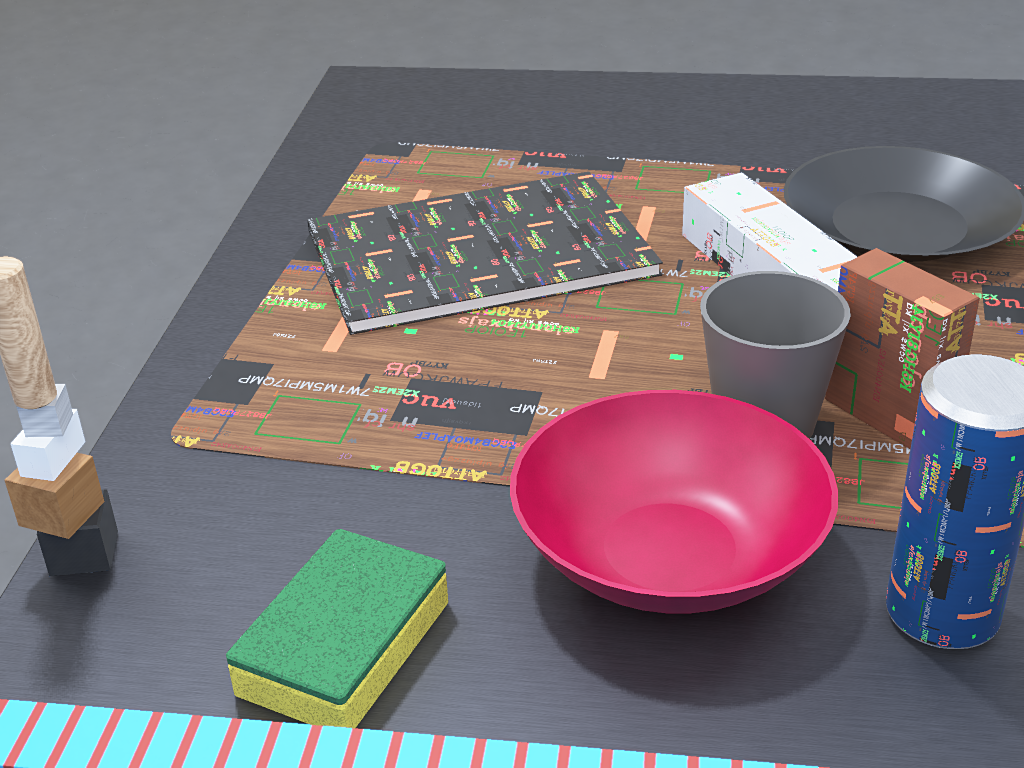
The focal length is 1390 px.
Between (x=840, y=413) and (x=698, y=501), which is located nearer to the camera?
(x=698, y=501)

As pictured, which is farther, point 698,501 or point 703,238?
point 703,238

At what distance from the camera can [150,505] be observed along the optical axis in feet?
2.452

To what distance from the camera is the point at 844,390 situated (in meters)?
0.788

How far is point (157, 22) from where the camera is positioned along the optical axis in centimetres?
328.5

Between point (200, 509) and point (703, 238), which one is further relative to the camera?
point (703, 238)

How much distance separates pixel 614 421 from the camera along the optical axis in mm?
738

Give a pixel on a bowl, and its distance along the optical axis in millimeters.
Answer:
(673, 499), 729 millimeters

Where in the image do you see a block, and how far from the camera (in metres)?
(47, 451), 0.661 metres

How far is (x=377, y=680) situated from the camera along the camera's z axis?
622 mm

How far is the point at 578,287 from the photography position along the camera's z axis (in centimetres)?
91.3

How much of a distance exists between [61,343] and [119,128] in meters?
0.800

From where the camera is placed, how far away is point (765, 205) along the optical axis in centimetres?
92.1

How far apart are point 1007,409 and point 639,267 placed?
378mm

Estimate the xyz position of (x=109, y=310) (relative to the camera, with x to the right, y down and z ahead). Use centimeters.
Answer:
(-64.3, -11.7, 221.4)

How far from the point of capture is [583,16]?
322.4 centimetres

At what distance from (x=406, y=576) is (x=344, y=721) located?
0.261 ft

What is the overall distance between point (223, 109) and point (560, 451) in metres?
2.298

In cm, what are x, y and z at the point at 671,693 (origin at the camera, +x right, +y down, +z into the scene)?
(7.2, 14.0, 62.6)
